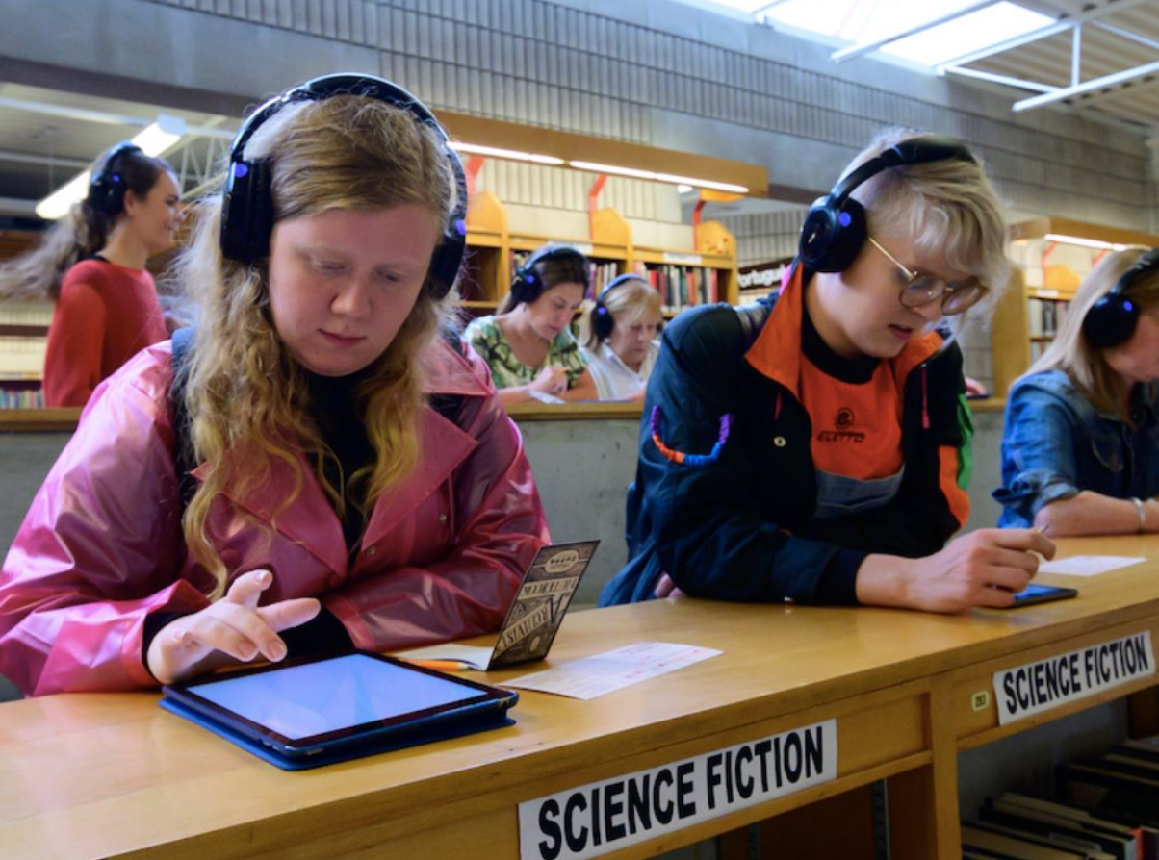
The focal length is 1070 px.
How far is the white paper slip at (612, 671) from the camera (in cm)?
105.0
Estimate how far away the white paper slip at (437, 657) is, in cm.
112.8
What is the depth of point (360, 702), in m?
0.842
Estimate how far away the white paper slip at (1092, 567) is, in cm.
181.0
